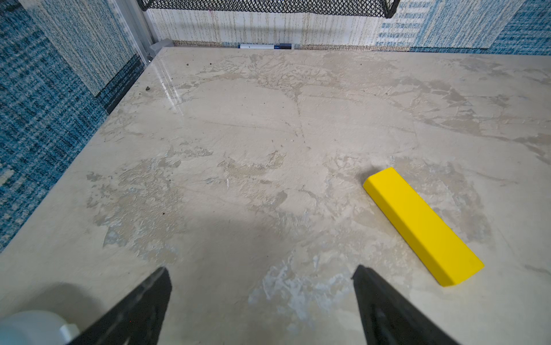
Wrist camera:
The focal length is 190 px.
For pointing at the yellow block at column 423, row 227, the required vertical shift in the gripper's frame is down.
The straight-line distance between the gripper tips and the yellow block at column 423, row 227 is 141 millimeters.
